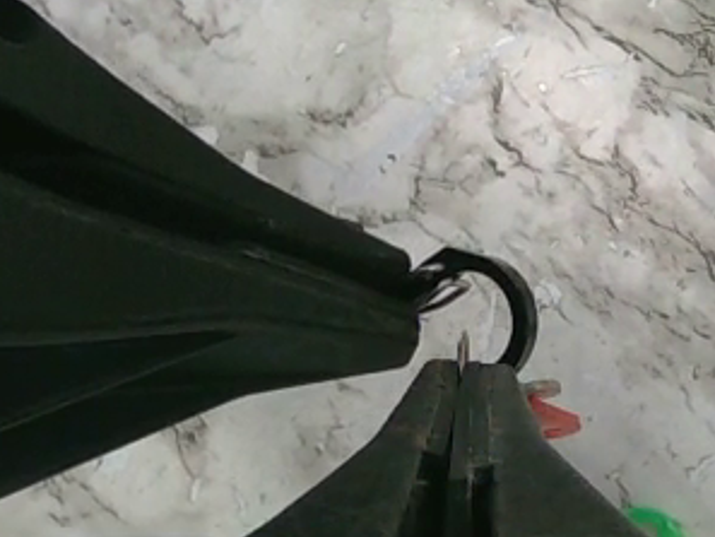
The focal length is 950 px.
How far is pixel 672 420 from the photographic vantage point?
8.79 inches

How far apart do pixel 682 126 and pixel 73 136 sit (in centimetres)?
17.1

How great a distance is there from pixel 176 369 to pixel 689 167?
0.146m

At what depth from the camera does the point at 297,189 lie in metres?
0.282

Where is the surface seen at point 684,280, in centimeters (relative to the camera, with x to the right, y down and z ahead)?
(8.2, 0.3, 22.8)

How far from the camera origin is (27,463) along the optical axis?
146 millimetres

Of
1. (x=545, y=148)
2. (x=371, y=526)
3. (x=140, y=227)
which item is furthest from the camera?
(x=545, y=148)

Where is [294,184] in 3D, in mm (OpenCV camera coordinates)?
(-17, -25, 282)

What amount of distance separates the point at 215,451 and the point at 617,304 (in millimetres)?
121

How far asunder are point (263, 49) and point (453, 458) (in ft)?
0.716

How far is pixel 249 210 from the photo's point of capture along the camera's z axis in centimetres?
13.2

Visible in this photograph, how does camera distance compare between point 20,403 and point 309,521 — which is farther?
point 20,403

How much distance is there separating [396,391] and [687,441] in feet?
0.256

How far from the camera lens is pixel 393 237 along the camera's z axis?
0.265m

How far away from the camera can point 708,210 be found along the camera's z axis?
22.9cm

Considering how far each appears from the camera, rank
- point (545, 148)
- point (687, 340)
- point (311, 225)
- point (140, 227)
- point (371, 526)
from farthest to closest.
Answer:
point (545, 148)
point (687, 340)
point (311, 225)
point (140, 227)
point (371, 526)

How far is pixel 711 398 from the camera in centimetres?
22.0

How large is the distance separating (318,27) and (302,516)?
8.78 inches

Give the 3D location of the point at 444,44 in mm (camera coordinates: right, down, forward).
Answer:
(25, -64, 271)

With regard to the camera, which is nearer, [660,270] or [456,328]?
[660,270]

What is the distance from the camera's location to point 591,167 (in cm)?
24.5

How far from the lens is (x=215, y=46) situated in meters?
0.305

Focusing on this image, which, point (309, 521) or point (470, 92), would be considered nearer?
point (309, 521)
